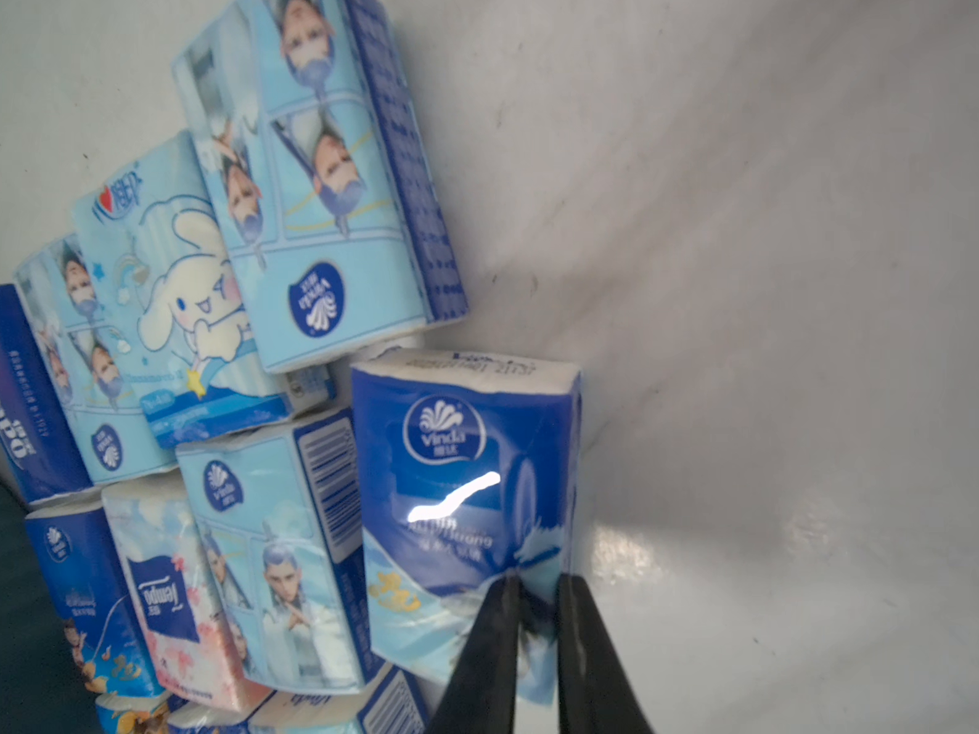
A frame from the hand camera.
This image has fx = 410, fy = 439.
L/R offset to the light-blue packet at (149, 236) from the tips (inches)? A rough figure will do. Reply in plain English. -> Roughly 4 inches to the left for the light-blue packet at (149, 236).
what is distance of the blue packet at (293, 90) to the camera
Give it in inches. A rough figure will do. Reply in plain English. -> It's roughly 3 inches from the lens.
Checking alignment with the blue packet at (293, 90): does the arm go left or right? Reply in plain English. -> My answer: left.
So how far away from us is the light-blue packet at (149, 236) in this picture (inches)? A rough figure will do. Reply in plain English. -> The light-blue packet at (149, 236) sits about 4 inches away.
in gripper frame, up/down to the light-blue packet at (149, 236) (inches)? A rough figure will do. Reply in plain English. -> Around 3 inches up, I think.
